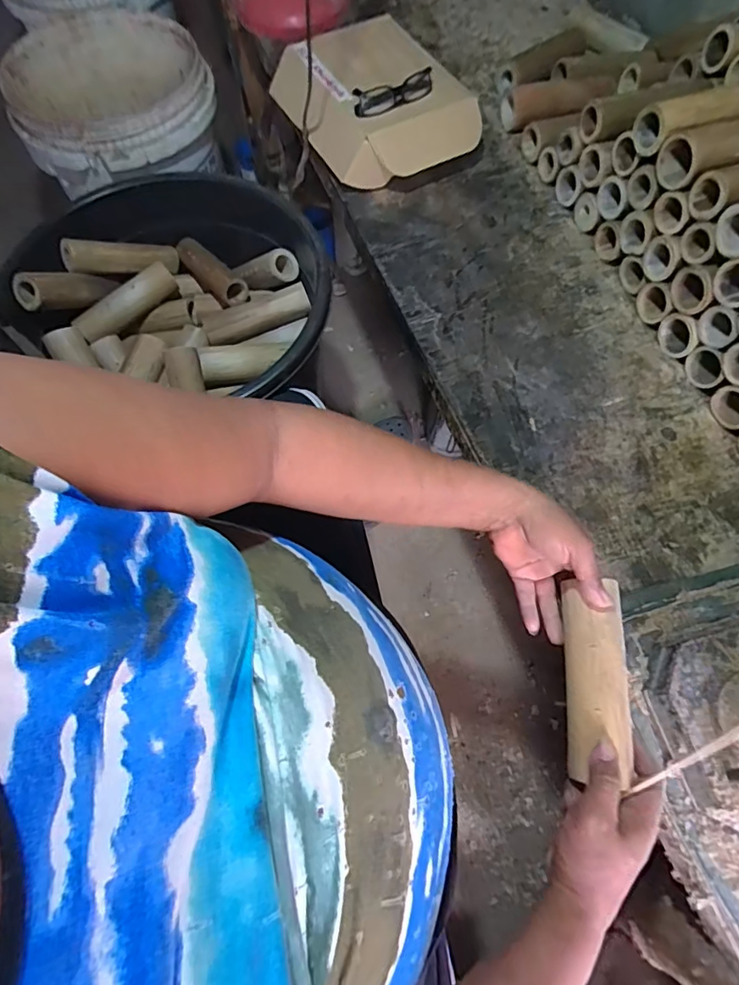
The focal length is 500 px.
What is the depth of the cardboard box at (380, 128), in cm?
81.3
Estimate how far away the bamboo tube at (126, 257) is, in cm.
84.5
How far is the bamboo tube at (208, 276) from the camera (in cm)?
85.7
